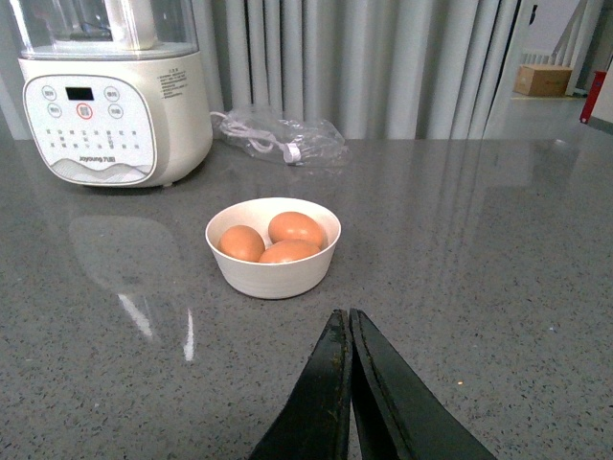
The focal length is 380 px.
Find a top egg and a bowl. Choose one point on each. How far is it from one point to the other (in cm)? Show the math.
Top egg: pixel (288, 225), depth ≈ 35.7 cm
Bowl: pixel (292, 278), depth ≈ 30.4 cm
Gap across the image ≈ 4.3 cm
Depth gap = 35.7 − 30.4 = 5.3 cm
Total distance = √(gap across the image² + depth gap²) = √(4.3² + 5.3²) = 6.8 cm
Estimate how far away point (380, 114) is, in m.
0.746
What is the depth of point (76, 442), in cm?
21.7
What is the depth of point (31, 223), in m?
0.439
